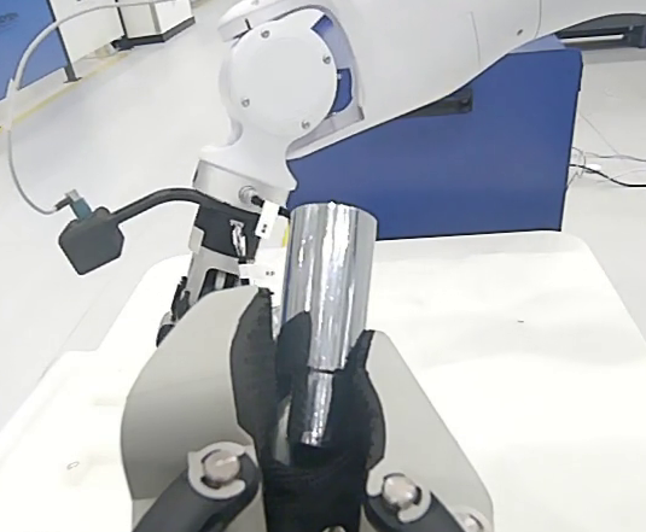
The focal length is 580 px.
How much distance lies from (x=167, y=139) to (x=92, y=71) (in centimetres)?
282.2

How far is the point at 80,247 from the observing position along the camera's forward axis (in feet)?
1.331

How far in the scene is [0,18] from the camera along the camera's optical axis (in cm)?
450.2

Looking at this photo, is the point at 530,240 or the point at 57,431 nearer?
the point at 57,431

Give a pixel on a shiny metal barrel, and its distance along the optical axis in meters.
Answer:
[327,284], 0.129 meters

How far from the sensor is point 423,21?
15.87 inches

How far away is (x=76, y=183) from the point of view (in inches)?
122.54

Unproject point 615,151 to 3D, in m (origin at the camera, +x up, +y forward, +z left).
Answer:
(0.509, 2.652, -1.304)

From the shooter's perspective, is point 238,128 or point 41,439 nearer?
point 238,128

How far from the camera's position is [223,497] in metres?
0.086

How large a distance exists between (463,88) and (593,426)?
1.523 feet

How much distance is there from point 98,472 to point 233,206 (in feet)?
0.793

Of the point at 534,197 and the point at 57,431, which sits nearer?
the point at 57,431

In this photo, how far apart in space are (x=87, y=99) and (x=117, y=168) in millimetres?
1984

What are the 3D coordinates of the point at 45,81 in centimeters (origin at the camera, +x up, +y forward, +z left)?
(167.2, 541.9, 252.2)

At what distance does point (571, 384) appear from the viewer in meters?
0.525

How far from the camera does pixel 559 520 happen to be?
39.9 centimetres

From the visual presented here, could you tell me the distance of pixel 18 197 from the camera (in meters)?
3.060
